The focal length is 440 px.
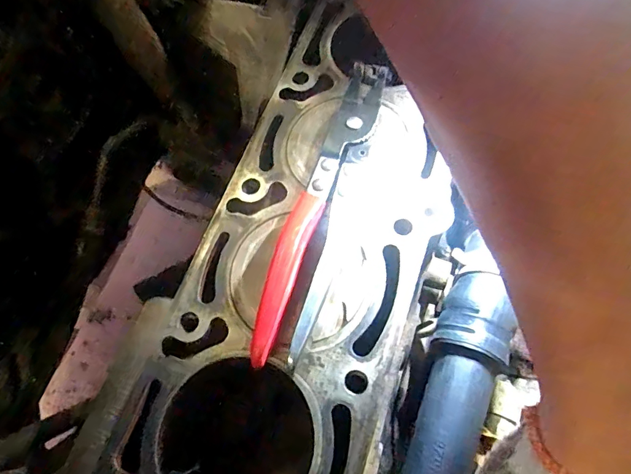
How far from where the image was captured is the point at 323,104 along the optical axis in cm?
30.8

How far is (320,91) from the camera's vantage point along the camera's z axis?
0.32 meters

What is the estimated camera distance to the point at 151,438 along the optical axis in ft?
0.76

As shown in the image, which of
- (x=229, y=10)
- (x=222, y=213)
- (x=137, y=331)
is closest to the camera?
(x=137, y=331)

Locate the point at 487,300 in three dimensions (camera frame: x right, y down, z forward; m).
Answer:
(0.098, 0.036, 0.252)

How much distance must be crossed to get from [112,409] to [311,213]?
15.5cm

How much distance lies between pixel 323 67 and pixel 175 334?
21.1cm

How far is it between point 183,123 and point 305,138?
0.713 feet

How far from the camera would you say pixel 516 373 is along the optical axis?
9.41 inches

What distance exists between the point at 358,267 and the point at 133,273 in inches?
31.03

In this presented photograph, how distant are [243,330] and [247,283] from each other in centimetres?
2.7

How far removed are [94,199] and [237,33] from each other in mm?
249

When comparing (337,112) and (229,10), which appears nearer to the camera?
(337,112)

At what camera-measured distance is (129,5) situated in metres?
0.38

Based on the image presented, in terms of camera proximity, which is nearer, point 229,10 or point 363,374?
point 363,374

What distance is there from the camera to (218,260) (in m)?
0.27

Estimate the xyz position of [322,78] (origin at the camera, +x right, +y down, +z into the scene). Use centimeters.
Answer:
(0.5, -11.5, 31.9)

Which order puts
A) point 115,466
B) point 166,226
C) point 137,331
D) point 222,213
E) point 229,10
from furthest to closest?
point 166,226, point 229,10, point 222,213, point 137,331, point 115,466

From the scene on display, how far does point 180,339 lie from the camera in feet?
0.82

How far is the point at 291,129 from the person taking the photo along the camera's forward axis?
0.30 meters

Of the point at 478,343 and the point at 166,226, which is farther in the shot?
the point at 166,226

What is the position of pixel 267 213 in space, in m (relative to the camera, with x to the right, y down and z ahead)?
(-0.030, -0.014, 0.277)

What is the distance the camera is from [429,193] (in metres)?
0.27
